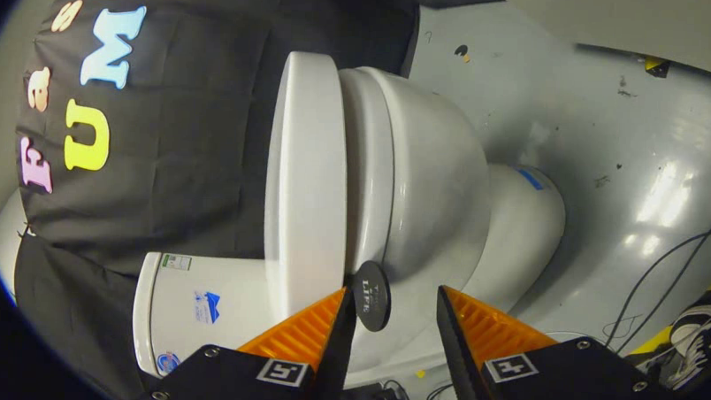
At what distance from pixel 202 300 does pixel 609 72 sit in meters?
0.81

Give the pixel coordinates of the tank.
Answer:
[200, 304]

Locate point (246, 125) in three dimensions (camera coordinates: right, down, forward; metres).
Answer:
(-0.425, -0.308, 0.996)

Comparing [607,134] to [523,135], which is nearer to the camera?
[607,134]

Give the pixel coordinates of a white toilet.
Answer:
(425, 194)

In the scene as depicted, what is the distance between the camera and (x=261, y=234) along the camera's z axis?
1226 millimetres

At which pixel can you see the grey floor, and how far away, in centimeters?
(620,141), 24.6 centimeters

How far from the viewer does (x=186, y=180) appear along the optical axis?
1.01 m

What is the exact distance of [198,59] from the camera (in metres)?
0.79

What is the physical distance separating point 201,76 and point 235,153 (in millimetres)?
370

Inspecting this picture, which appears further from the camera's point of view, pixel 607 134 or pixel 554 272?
pixel 554 272

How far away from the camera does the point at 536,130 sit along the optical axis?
38.1cm

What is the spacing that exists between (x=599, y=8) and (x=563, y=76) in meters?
0.21

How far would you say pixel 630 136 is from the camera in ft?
0.75

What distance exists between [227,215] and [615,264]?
1248 mm

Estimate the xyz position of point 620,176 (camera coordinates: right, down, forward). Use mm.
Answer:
(339, -19, 248)

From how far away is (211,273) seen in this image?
1.721ft

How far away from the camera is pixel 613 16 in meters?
0.13

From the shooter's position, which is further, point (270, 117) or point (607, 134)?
point (270, 117)

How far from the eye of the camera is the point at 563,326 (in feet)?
0.94
